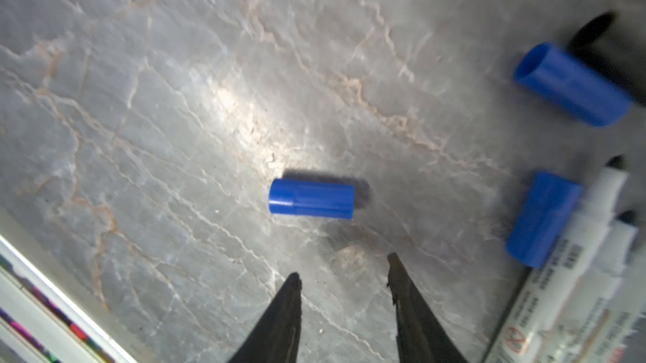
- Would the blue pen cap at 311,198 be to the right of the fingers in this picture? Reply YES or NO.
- NO
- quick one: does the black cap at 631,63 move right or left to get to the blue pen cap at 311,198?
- Left
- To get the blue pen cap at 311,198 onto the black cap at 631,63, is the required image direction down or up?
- Up
